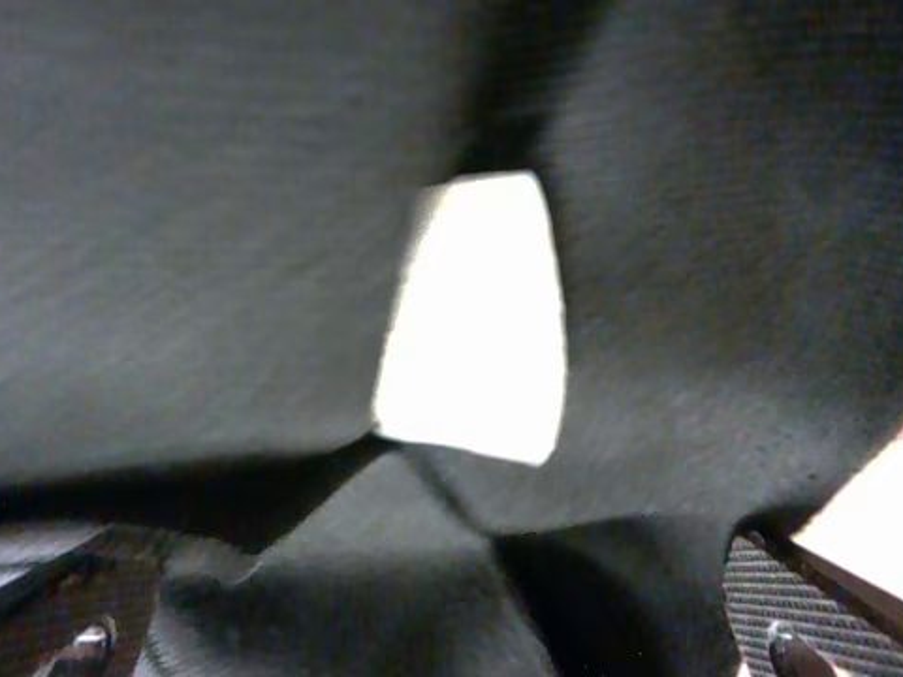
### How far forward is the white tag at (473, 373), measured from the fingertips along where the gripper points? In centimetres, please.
1.7

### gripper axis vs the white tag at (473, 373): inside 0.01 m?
No.

